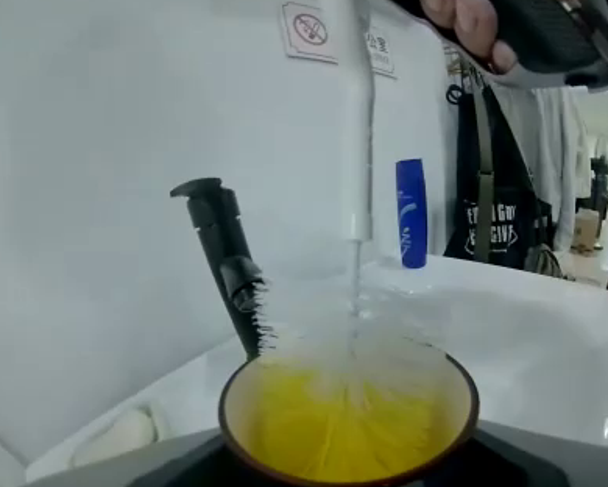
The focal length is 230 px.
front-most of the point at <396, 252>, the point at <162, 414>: the point at <162, 414>
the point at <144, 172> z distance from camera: 26cm
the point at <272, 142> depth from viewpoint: 34cm
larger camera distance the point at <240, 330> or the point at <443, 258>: the point at <443, 258>
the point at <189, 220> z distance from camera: 29cm
